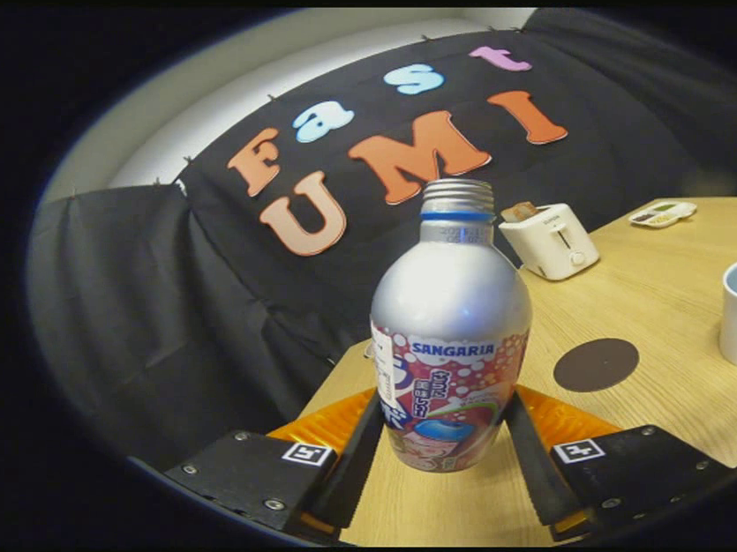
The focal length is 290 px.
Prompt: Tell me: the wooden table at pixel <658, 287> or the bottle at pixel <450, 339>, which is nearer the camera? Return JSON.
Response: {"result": "bottle"}

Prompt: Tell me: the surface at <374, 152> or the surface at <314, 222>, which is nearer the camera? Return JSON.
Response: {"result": "surface at <374, 152>"}

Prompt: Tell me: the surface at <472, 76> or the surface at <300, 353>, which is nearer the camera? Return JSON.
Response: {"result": "surface at <472, 76>"}

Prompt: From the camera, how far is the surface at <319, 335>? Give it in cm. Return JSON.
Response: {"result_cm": 109.0}

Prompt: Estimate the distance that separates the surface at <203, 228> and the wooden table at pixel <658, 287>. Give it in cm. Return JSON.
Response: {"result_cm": 138.5}

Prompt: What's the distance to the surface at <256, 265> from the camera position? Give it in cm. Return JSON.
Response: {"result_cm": 108.2}

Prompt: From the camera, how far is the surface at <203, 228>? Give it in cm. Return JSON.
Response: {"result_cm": 106.9}

